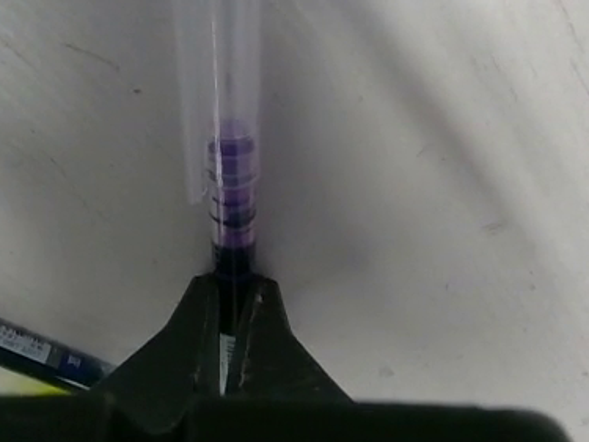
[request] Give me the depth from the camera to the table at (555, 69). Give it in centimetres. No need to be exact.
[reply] Roughly 12 cm.
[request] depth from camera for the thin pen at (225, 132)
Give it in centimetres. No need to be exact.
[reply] About 12 cm.
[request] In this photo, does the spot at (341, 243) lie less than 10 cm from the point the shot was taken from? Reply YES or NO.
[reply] NO
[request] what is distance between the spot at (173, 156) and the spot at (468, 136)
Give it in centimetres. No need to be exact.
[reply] It's about 6 cm.
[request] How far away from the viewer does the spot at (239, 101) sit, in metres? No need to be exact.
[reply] It's roughly 0.12 m from the lens.
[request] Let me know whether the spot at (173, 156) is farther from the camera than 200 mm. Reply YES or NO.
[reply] NO
